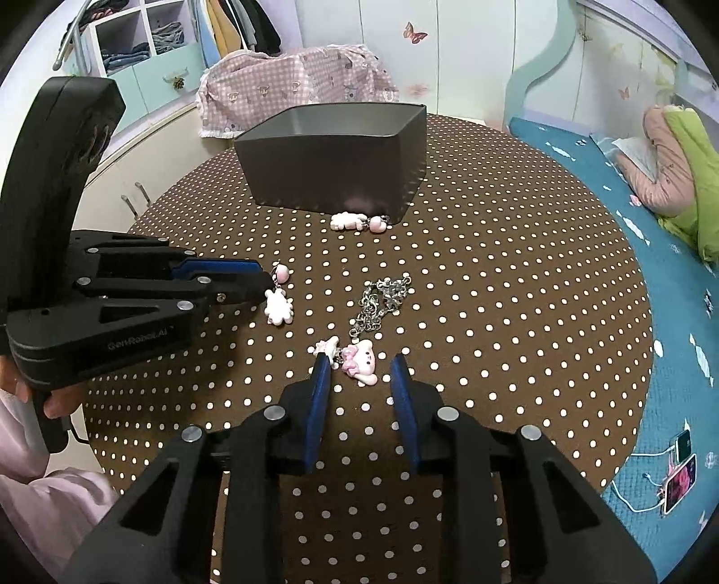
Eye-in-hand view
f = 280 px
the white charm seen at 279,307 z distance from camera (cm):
15.2
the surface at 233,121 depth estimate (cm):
86.8
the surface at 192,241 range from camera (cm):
21.9
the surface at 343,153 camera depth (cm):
16.2
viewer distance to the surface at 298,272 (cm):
17.7
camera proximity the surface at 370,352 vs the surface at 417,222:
surface at 370,352
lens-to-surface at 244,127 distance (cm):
88.4
